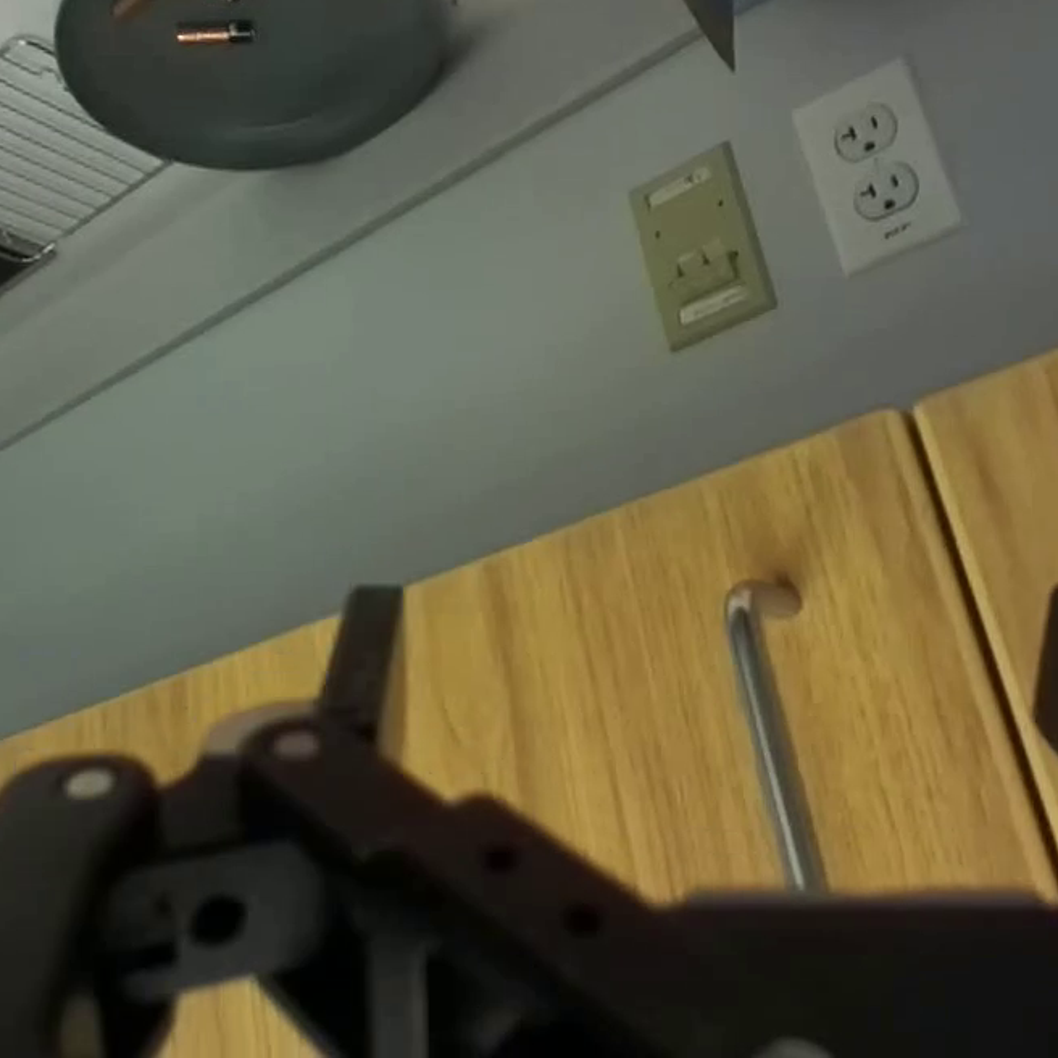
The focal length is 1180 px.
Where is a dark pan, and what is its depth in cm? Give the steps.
Pixel: (255, 58)
Edge pixels: (56, 23), (439, 73)
Size in pixels = √((439 − 56)² + (73 − 23)²) = 386 px
Actual size ≈ 25.8 cm
Depth = focal length × actual size ÷ size in pixels = 1180 × 25.8 ÷ 386 = 78.9 cm
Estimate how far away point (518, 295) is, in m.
0.797
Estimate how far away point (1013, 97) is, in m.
0.631
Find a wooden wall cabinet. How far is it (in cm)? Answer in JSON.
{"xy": [610, 705], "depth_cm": 29.2}
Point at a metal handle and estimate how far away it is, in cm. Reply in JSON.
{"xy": [774, 737], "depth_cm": 25.9}
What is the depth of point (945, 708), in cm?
24.9
